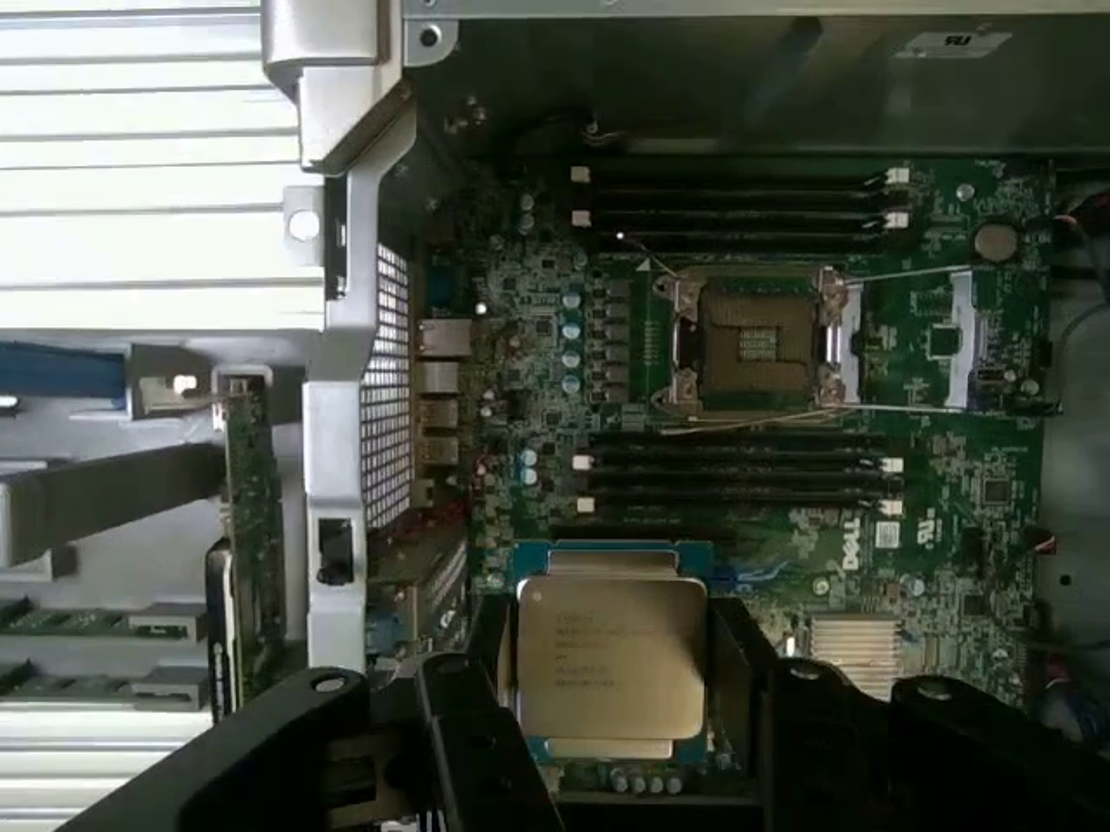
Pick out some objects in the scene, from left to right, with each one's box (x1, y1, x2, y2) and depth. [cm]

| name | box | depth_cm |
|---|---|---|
| green expansion card | [0, 598, 205, 641] | 35.2 |
| green expansion card | [0, 660, 206, 711] | 35.5 |
| green expansion card | [206, 376, 286, 719] | 30.0 |
| green expansion card | [425, 158, 1053, 704] | 33.7 |
| metal CPU socket | [517, 574, 708, 759] | 13.6 |
| metal CPU socket | [652, 263, 824, 416] | 33.9 |
| silver heatsink | [810, 614, 902, 700] | 34.2 |

